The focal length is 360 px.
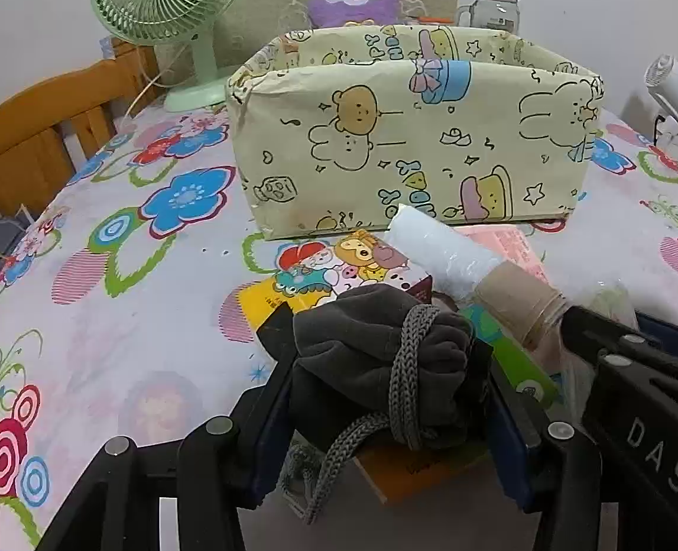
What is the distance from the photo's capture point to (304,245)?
209 millimetres

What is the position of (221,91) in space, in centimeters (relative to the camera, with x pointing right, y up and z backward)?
(-17.5, 25.8, -45.4)

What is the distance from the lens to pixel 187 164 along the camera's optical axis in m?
0.32

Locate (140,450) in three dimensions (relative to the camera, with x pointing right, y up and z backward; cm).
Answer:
(-5.2, -4.4, -7.6)

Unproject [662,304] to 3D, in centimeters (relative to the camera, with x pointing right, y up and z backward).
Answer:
(18.1, -1.9, -14.5)

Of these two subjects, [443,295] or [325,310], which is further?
[443,295]

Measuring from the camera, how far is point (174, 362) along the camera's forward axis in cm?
16.3

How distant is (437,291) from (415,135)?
0.245ft

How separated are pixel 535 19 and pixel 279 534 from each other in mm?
791

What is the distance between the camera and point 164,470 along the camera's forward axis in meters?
0.07

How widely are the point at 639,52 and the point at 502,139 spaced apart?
0.79 meters

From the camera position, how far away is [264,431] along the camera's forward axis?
0.08 meters

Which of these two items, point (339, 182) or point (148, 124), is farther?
point (148, 124)

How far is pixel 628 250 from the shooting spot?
177 millimetres

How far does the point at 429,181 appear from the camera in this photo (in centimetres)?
18.0

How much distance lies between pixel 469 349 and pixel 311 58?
26.4 centimetres

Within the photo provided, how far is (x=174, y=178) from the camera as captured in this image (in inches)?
11.64

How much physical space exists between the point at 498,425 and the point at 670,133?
0.80m

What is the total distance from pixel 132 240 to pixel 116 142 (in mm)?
277

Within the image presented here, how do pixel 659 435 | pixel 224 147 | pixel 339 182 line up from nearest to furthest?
pixel 659 435, pixel 339 182, pixel 224 147

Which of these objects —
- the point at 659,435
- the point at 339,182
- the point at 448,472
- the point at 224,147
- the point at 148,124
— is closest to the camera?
the point at 659,435

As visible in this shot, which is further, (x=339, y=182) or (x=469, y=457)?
(x=339, y=182)

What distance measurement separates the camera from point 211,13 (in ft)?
1.17
